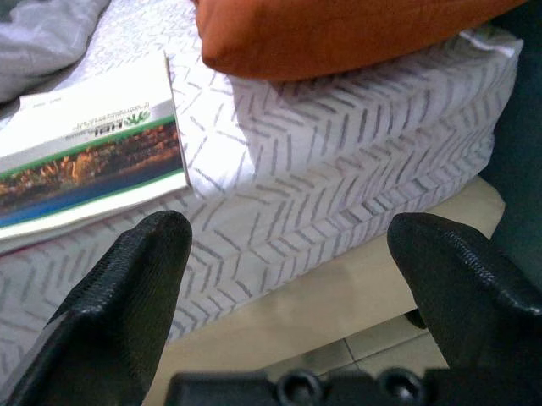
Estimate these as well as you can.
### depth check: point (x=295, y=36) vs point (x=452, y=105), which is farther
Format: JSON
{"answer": "point (x=452, y=105)"}

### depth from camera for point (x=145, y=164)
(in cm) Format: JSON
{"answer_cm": 29.1}

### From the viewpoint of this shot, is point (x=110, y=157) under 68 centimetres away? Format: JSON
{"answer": true}

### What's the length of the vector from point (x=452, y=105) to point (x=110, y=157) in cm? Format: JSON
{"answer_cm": 30.9}

